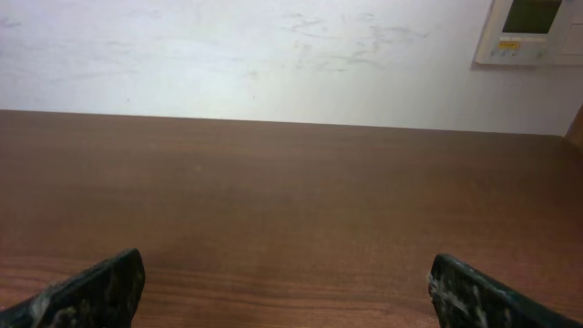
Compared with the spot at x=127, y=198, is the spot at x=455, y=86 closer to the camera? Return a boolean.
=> False
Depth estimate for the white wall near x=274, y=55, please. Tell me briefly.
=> Its depth is about 0.559 m.
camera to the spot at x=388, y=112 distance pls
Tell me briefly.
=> Depth: 0.608 m.
